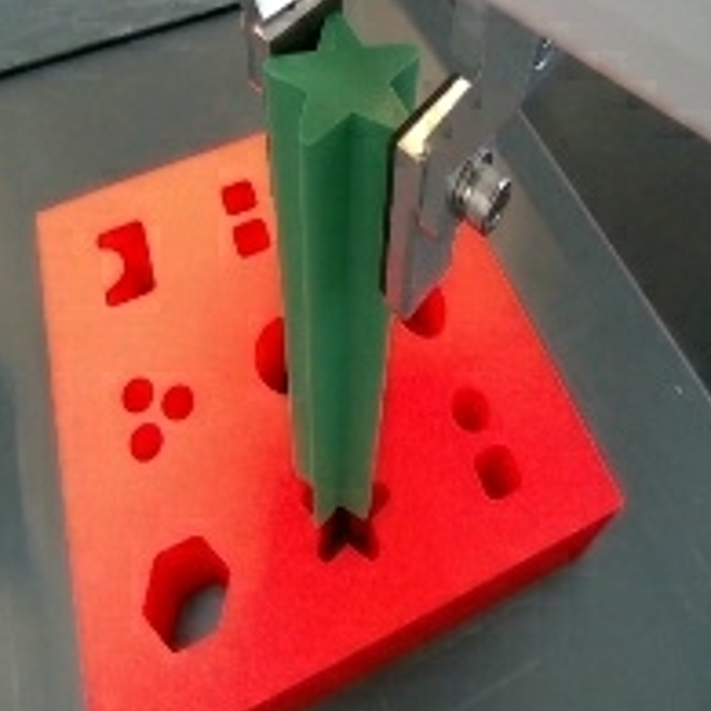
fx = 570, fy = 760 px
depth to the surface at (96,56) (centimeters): 45.2
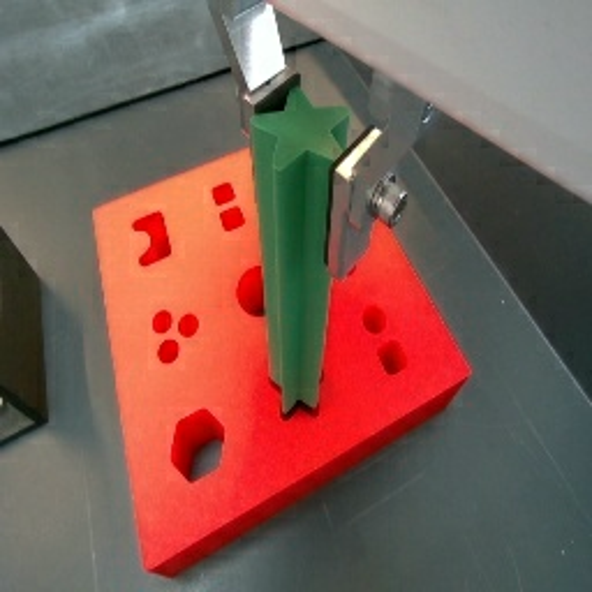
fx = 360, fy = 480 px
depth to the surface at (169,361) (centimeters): 26.7
